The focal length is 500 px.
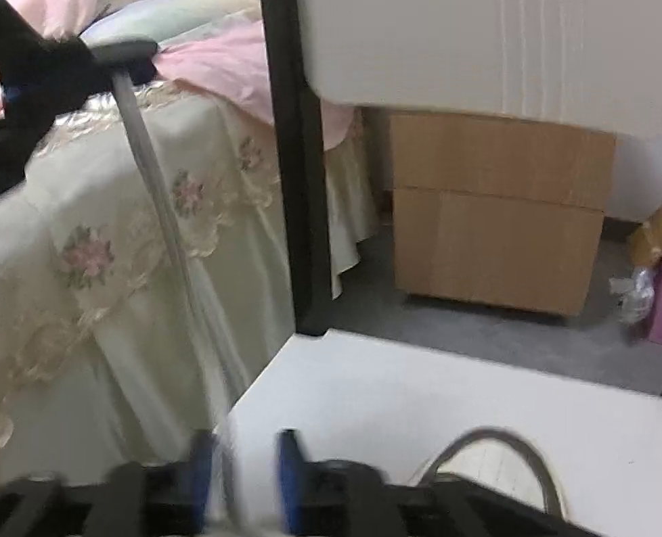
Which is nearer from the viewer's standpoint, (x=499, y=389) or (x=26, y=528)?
(x=26, y=528)

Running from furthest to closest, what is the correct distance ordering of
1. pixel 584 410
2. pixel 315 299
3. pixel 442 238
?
pixel 442 238, pixel 315 299, pixel 584 410

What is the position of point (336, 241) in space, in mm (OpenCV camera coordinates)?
(10, -48, 910)

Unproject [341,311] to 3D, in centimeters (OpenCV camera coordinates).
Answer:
(2.3, 9.0, 107.1)

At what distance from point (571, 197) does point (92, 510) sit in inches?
35.36

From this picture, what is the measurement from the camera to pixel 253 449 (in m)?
0.312

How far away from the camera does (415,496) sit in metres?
0.084

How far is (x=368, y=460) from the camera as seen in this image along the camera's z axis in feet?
0.991

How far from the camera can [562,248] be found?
0.872m

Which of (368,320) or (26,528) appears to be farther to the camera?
(368,320)

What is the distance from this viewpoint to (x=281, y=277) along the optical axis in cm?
70.6

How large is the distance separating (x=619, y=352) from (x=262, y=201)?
0.769 m

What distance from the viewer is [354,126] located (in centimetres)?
100.9

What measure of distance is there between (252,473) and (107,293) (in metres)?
0.220

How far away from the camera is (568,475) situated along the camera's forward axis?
0.905ft

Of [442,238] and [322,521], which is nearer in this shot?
[322,521]

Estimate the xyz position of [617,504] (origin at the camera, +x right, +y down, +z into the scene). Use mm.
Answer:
(185, 136, 251)

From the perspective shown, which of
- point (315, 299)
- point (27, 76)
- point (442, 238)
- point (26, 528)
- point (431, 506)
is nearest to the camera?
point (26, 528)

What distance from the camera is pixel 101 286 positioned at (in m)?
0.407

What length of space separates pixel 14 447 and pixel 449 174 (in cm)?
78.0

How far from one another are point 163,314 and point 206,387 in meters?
0.116

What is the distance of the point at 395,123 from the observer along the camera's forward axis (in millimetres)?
854

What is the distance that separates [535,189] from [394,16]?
63.3cm
